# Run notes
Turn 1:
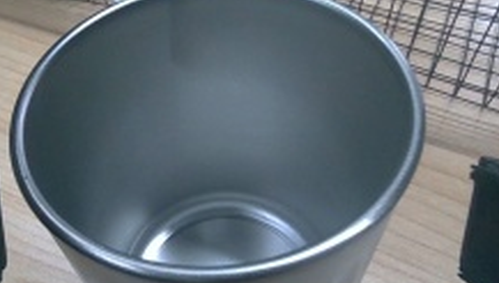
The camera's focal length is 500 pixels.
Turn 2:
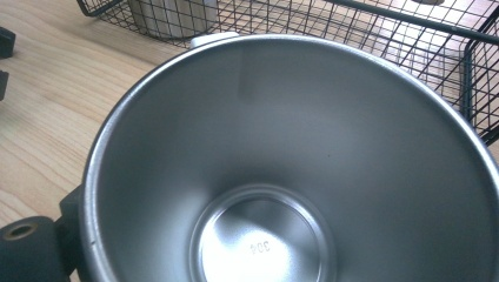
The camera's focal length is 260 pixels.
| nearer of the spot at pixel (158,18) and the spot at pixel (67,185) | the spot at pixel (67,185) |
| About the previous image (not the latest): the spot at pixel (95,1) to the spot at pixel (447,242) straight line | 9 in |
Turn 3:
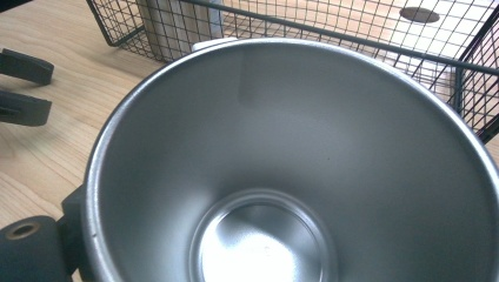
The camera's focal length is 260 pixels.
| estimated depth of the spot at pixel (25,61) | 10 in |
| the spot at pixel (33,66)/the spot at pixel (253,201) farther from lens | the spot at pixel (33,66) |
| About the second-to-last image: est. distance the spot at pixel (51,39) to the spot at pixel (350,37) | 12 in |
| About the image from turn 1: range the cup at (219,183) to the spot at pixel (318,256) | 4 in |
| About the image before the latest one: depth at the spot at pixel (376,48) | 10 in |
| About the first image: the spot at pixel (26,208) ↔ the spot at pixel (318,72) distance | 6 in |
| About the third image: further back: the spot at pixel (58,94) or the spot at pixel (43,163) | the spot at pixel (58,94) |
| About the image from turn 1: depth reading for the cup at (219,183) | 7 in |
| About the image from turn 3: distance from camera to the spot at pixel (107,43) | 12 in |
